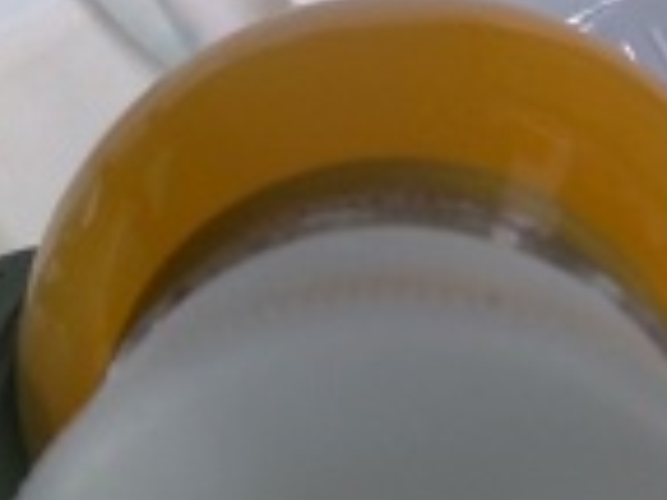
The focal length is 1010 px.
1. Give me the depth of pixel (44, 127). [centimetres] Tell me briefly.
About 31.6 cm from the camera.
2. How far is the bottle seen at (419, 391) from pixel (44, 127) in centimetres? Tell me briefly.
Around 28.0 cm, point to point.
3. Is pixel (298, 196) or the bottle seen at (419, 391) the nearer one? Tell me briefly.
Should be the bottle seen at (419, 391).
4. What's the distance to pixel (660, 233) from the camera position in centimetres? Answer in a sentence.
The depth is 8.4 cm.
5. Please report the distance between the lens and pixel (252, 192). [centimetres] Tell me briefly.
Looks like 8.0 cm.
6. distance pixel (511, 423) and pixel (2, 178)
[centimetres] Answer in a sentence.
My estimate is 28.8 cm.
